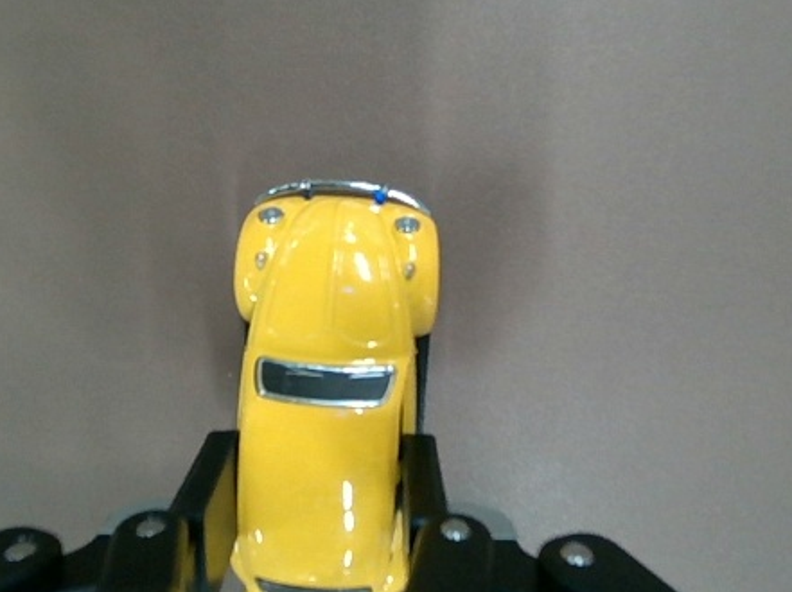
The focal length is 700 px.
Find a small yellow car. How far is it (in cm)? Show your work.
Position in the image: (336, 259)
Edges: (238, 405), (418, 406)
Size in the image = √((418 - 238)² + (406 - 405)²) = 180 px
Actual size ≈ 3.9 cm
Depth = focal length · actual size / size in the image = 700 · 3.9 / 180 = 15.2 cm
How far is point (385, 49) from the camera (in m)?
0.168
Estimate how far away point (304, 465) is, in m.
0.143
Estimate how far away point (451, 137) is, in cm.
17.0
